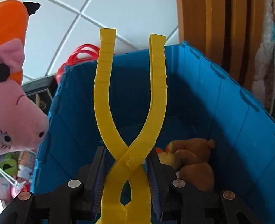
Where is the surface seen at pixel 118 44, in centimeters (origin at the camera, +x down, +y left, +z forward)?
(-33.4, 9.4, 77.1)

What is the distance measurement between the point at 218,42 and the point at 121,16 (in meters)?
0.481

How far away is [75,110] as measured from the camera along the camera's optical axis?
16.72 inches

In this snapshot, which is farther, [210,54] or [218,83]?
[210,54]

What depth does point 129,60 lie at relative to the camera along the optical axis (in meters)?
0.533

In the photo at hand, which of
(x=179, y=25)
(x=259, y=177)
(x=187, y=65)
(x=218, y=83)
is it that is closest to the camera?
(x=259, y=177)

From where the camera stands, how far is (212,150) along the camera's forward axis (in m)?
0.436

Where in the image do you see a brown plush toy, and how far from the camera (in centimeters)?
(192, 155), 40.4 centimeters

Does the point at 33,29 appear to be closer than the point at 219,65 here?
Yes

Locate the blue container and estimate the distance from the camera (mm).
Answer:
(252, 140), 278 mm

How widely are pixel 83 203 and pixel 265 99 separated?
1341 mm

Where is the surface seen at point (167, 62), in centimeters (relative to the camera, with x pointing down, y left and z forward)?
(-17.5, -10.8, 57.2)

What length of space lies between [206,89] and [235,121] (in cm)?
14.0

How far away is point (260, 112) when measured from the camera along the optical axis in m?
0.250

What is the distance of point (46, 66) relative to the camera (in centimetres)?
75.4

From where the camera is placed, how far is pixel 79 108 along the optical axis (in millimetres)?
451

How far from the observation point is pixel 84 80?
0.515 meters

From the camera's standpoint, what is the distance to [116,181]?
0.100 meters

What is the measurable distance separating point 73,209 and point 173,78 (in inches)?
23.32
